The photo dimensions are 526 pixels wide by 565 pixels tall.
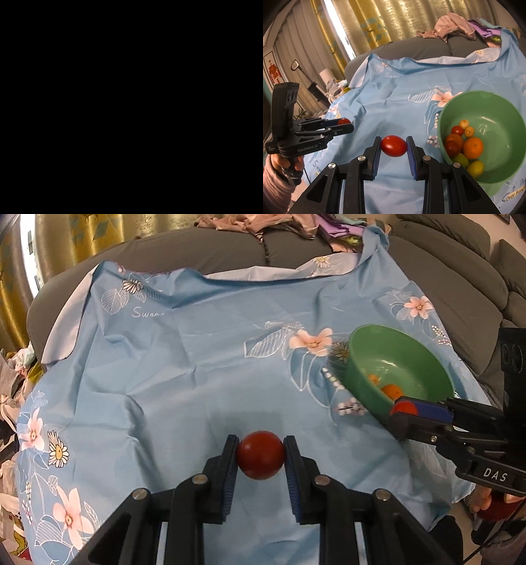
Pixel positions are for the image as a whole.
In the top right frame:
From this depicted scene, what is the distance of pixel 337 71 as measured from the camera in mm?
1138

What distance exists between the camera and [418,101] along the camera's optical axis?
1.058 ft

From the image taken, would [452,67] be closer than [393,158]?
No

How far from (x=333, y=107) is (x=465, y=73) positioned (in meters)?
0.763

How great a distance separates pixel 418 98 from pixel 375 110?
0.165 metres

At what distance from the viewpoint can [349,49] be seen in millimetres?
922

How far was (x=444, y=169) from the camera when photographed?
0.064 metres

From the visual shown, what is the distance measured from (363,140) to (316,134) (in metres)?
0.191

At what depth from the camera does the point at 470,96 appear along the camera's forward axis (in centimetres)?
18.7

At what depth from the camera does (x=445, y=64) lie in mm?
455

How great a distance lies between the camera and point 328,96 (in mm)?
736

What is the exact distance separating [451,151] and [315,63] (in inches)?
67.85

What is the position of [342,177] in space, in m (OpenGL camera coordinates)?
(-0.041, -0.051, -0.061)

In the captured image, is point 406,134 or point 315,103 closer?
point 406,134

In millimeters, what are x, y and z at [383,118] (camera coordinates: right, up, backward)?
(-36, -17, -346)

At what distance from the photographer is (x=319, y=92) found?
3.713 ft

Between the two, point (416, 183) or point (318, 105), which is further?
point (318, 105)
